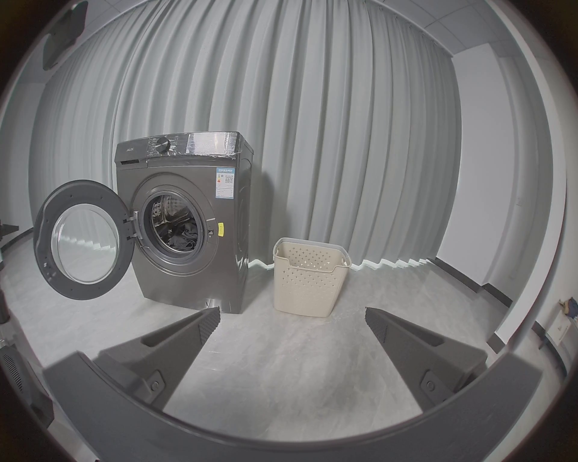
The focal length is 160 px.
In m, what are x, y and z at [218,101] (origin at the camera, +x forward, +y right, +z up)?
(0.814, -0.479, 0.880)

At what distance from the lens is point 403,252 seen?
4.684 feet

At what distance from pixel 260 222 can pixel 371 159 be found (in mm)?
1000

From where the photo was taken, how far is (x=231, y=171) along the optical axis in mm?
507

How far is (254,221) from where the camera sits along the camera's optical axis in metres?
1.11

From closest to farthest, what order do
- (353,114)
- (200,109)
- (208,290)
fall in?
(208,290), (200,109), (353,114)

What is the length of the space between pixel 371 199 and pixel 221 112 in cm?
128.3

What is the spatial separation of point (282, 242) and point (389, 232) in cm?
103.7

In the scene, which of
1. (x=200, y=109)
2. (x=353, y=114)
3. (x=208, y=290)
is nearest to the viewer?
(x=208, y=290)

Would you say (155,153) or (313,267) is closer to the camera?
(155,153)

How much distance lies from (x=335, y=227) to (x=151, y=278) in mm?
1268

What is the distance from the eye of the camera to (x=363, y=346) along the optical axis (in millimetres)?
607

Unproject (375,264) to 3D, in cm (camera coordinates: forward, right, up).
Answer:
(142.1, 86.2, -33.6)

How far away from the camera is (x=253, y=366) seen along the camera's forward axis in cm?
49.8

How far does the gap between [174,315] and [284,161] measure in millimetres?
1144

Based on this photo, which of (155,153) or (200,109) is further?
(200,109)

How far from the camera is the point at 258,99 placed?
2.730 ft

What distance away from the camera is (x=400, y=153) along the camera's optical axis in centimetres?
105.8

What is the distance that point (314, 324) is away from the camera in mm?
747

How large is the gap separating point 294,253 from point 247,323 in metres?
0.47

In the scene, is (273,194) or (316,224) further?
(316,224)

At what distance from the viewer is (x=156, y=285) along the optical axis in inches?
24.93

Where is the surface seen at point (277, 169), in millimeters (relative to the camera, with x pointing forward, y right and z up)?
(1022, -79, 414)
